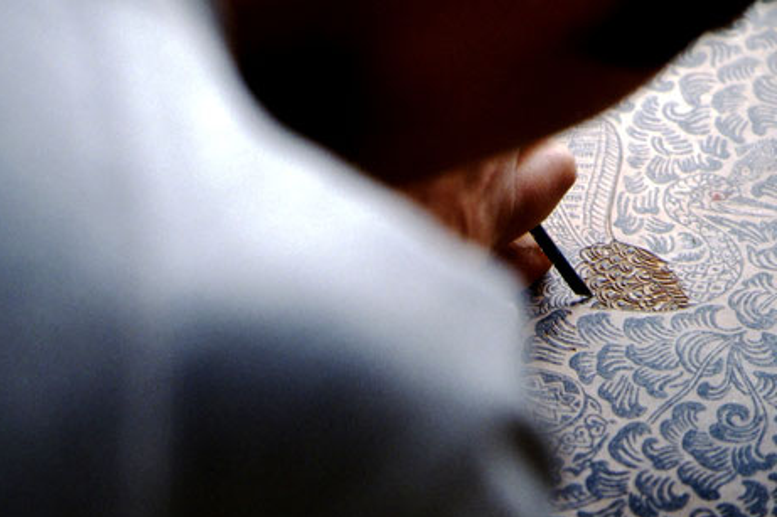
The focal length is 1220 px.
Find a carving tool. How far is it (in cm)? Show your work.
Position in the image: (560, 261)
Edge pixels: (535, 228), (587, 295)
Apparent size = sqrt((587 - 535)**2 + (295 - 228)**2) = 85 px
Actual size ~ 4.2 cm
Distance from the camera = focal length * actual size / apparent size = 1220 * 4.2 / 85 = 60.3 cm
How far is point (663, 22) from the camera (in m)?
0.319
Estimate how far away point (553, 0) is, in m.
0.316
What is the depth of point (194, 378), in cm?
32.5
